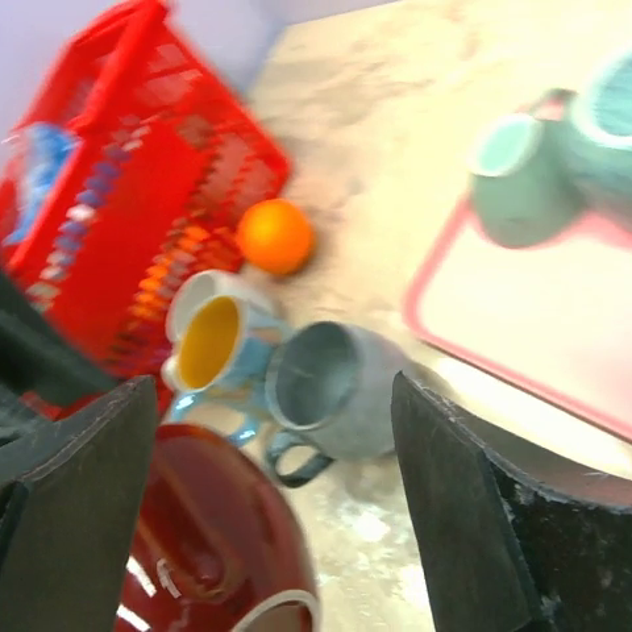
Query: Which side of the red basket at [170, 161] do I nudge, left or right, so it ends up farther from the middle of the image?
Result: right
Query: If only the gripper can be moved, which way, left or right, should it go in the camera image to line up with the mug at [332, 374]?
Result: right
